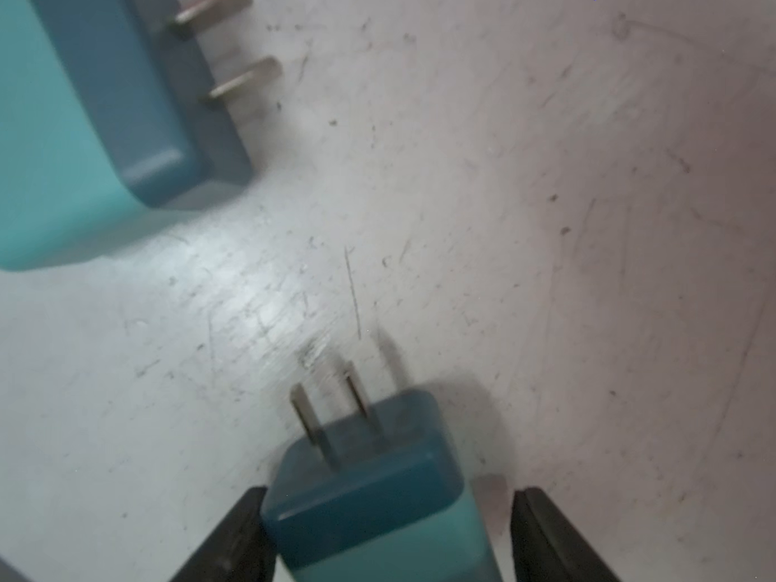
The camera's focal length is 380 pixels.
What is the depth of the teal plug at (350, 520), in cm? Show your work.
Actual size ≈ 4.2 cm
Edges: (275, 545), (466, 482)
Apparent size = sqrt((466 - 275)^2 + (545 - 482)^2) = 201 px
Distance from the camera = focal length * actual size / apparent size = 380 * 4.2 / 201 = 7.9 cm
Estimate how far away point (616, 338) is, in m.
0.096
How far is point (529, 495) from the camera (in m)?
0.090
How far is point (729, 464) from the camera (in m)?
0.103
